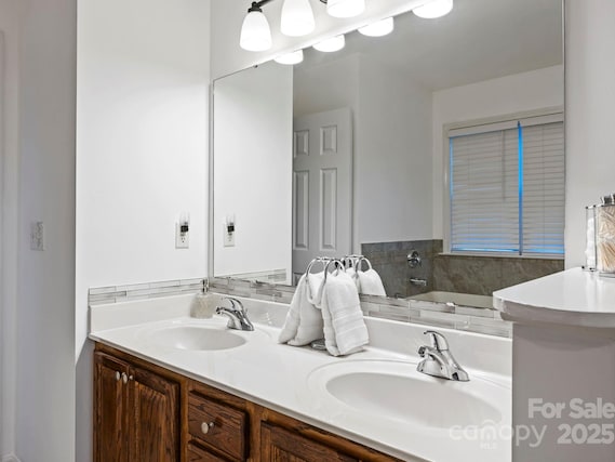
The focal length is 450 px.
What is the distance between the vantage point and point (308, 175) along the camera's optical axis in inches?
68.4

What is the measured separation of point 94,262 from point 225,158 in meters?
0.72

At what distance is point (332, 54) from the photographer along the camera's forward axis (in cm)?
167

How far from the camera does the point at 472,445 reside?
0.81 m

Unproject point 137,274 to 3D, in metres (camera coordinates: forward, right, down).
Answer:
(1.83, -0.70, 0.18)

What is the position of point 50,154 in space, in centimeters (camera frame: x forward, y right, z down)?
(182, -106, -32)

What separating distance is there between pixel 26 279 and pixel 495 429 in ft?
6.57

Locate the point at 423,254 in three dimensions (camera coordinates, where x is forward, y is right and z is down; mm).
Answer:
(1425, 364, 75)

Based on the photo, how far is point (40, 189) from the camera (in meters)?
1.88

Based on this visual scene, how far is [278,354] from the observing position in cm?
141

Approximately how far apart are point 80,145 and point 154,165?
30 centimetres

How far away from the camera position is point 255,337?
5.41ft

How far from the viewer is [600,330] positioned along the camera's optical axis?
52 centimetres

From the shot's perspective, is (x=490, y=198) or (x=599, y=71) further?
(x=490, y=198)

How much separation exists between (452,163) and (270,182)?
2.58 ft

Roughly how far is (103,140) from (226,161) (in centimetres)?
53

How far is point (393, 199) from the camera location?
1488mm

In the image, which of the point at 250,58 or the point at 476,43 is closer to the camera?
the point at 476,43

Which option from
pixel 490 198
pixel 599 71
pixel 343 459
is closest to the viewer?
pixel 343 459

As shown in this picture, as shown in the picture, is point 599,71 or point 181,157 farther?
point 181,157

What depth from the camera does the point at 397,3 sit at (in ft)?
4.85

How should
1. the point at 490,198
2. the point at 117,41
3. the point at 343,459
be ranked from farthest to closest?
the point at 117,41 > the point at 490,198 > the point at 343,459

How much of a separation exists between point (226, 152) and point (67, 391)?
1.18 m
